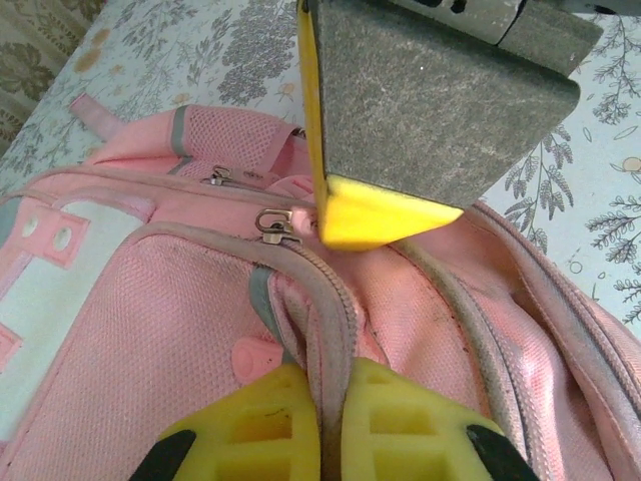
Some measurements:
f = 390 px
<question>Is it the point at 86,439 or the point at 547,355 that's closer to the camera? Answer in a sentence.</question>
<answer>When the point at 86,439 and the point at 547,355 are compared by distance to the camera, the closer is the point at 547,355.</answer>
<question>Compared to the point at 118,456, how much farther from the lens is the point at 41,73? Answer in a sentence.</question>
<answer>The front-to-back separation from the point at 118,456 back to the point at 41,73 is 375 mm.</answer>
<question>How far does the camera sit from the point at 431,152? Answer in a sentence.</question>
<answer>The z-distance from the camera to the point at 431,152 is 83 mm.</answer>
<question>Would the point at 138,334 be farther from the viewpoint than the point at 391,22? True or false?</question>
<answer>true</answer>
